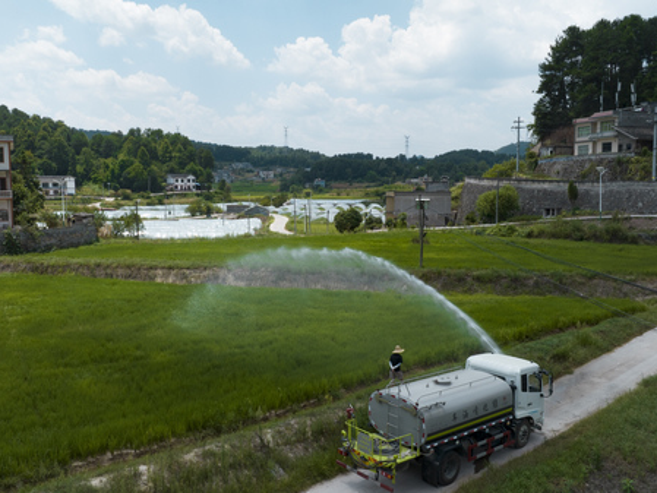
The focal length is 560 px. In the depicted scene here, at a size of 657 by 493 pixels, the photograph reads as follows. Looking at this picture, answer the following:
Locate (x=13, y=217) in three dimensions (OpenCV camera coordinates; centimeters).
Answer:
(-3701, -344, 6342)

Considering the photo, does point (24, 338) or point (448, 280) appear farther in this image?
point (448, 280)

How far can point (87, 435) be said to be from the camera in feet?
48.0

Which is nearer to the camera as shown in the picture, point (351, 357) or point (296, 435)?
point (296, 435)

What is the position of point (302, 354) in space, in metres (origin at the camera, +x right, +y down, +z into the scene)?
(-1.08, 4.36, 22.41)

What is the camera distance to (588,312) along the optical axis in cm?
3170

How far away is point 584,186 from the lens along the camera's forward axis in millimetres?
74554

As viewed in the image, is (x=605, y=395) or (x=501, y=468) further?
(x=605, y=395)

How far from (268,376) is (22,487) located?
8838 millimetres

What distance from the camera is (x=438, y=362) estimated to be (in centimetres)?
2248

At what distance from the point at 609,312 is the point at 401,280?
13.2 metres

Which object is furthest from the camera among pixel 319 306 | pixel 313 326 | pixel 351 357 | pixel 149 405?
pixel 319 306

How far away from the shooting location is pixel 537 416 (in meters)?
16.3

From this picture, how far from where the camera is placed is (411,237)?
2442 inches

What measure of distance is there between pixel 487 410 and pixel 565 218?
5851cm

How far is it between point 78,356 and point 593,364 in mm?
20661

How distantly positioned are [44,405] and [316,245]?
40.4 m

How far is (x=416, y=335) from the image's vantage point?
25.8 m

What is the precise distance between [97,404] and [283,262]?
1100 inches

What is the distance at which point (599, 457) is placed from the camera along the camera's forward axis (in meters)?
14.9

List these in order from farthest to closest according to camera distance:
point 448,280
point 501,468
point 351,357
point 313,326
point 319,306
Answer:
1. point 448,280
2. point 319,306
3. point 313,326
4. point 351,357
5. point 501,468

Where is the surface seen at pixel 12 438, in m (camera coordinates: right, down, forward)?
(-8.39, 5.09, 14.31)

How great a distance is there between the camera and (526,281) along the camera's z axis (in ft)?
132
